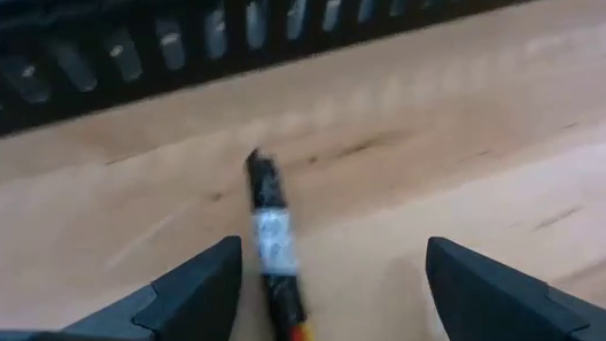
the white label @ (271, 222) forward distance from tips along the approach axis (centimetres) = 0.9
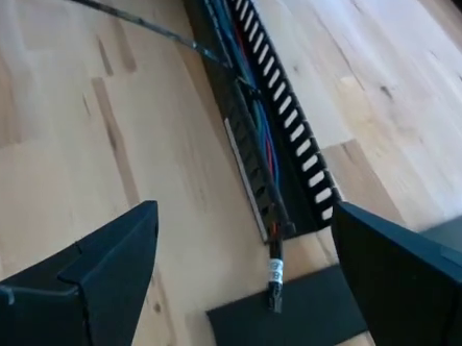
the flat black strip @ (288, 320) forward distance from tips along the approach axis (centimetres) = 7.9
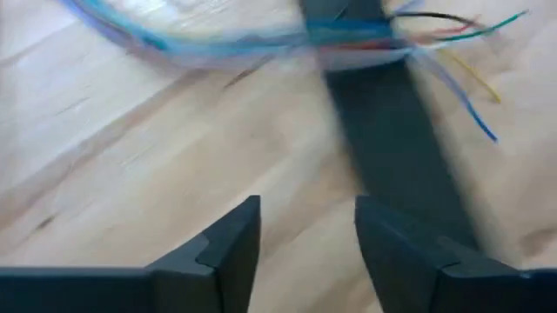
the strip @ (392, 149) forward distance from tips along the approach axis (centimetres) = 7.5
